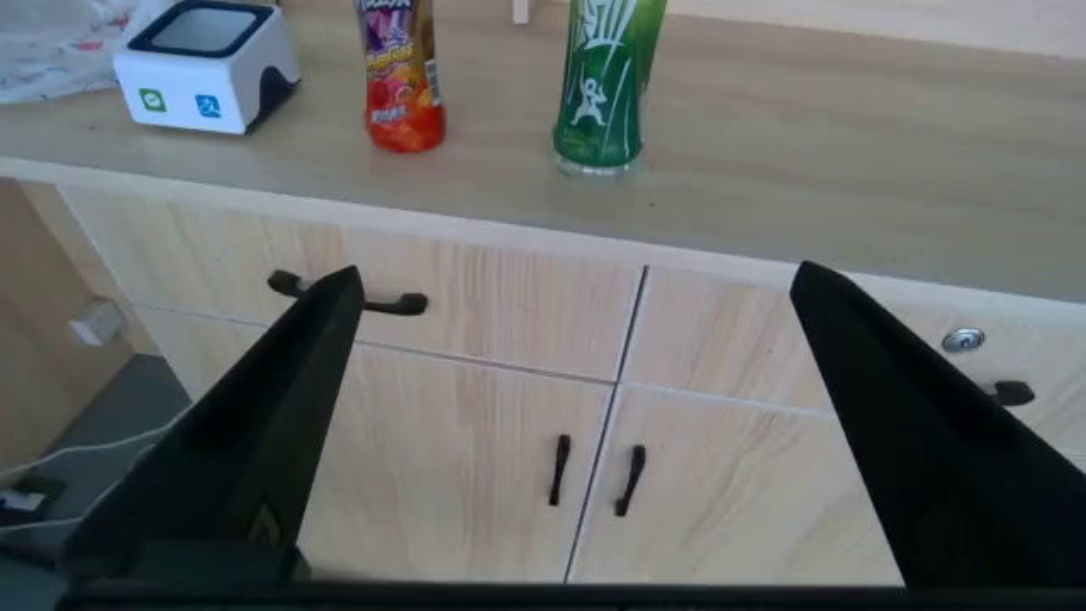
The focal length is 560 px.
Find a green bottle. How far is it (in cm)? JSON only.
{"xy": [613, 24], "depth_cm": 33.1}
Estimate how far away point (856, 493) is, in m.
0.553
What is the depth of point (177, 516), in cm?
6.4
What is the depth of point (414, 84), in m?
0.403
